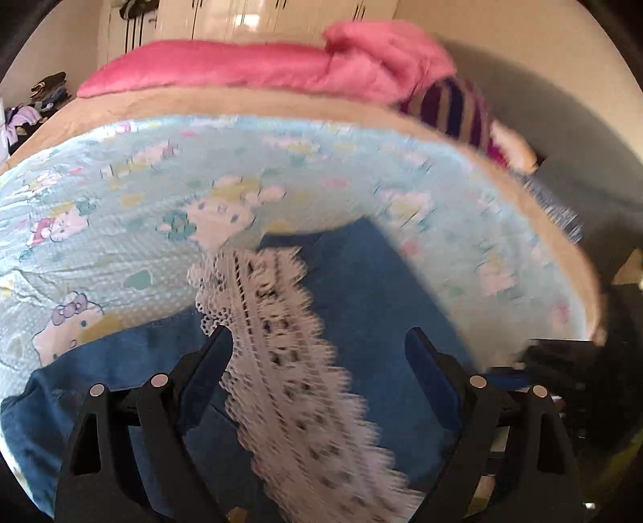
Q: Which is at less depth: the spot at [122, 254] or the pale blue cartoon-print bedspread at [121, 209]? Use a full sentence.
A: Weighing the spot at [122, 254] against the pale blue cartoon-print bedspread at [121, 209] for camera distance, the nearer is the spot at [122, 254].
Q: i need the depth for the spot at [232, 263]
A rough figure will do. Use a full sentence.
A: In this image, the depth of the spot at [232, 263] is roughly 0.16 metres.
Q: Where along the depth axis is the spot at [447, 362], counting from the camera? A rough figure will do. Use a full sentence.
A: The distance from the camera to the spot at [447, 362] is 0.08 metres.
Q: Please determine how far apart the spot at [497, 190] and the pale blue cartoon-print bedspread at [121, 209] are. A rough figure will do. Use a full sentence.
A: The real-world distance between the spot at [497, 190] and the pale blue cartoon-print bedspread at [121, 209] is approximately 0.77 metres.
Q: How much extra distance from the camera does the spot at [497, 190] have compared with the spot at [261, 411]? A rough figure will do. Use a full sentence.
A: How much farther the spot at [497, 190] is than the spot at [261, 411] from the camera: 0.39 metres.
